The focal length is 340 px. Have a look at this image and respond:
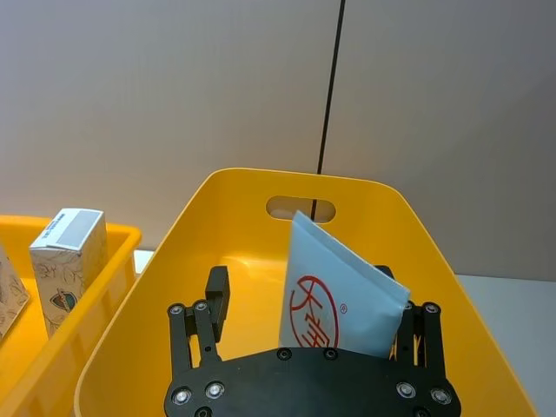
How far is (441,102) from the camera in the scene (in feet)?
1.13

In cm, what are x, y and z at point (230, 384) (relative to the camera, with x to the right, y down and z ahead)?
(-1.6, 5.7, 11.0)

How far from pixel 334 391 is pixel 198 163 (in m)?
0.31

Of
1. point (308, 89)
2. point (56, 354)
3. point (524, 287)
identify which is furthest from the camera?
point (524, 287)

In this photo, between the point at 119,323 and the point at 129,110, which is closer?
the point at 119,323

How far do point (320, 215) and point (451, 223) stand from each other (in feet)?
0.52

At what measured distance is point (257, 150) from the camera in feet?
1.22

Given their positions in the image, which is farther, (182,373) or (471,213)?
(471,213)

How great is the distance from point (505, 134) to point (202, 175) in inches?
12.93

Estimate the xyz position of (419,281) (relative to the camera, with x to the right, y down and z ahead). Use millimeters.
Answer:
(116, 61, 282)

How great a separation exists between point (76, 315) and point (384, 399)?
0.22m

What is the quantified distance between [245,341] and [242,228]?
0.439 ft

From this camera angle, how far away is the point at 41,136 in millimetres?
366

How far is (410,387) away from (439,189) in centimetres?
32.4

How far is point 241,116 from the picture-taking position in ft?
1.16

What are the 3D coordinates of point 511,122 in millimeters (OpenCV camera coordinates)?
(241, -90, 352)

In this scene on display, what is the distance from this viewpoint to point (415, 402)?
0.10 meters

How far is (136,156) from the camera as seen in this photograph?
37.5 centimetres

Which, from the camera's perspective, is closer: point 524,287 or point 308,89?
point 308,89

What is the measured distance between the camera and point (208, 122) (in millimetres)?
357

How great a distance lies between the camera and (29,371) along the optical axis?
0.633ft

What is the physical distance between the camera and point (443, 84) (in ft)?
1.10

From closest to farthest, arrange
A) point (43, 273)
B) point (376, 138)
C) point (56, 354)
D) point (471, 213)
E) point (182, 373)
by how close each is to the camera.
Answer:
point (182, 373) < point (56, 354) < point (43, 273) < point (376, 138) < point (471, 213)
